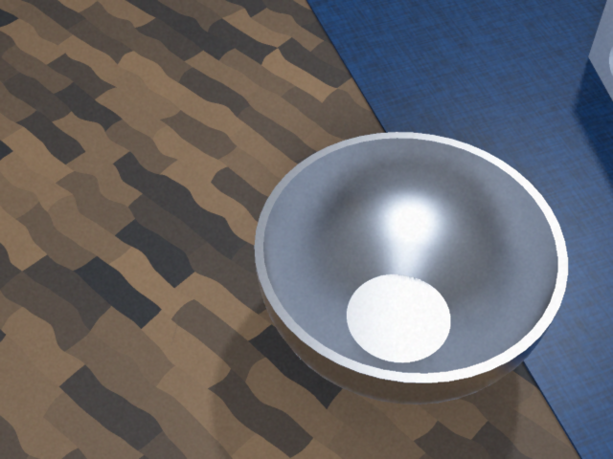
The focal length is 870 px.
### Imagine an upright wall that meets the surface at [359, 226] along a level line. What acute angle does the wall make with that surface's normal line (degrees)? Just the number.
42

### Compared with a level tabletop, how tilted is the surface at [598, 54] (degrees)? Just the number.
90

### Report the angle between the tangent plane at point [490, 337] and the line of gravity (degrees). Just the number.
50

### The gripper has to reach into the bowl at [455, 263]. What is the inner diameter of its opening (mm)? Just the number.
123

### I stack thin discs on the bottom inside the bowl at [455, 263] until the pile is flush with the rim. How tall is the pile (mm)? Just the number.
57

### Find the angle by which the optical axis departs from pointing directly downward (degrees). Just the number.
38

